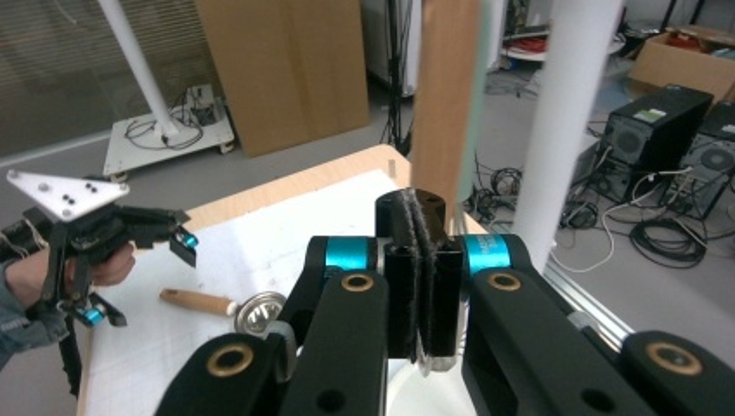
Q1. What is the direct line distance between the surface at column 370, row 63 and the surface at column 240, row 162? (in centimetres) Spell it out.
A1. One hundred eight centimetres

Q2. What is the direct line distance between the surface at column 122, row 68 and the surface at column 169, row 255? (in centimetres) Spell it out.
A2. Two hundred eighteen centimetres

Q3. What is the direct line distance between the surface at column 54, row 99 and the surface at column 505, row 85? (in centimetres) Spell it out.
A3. Two hundred seventy-seven centimetres

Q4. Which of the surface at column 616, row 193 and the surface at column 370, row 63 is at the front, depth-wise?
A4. The surface at column 616, row 193

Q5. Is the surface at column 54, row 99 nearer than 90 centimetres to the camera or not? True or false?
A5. False

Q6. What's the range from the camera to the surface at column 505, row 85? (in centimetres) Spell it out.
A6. Two hundred fifty-two centimetres

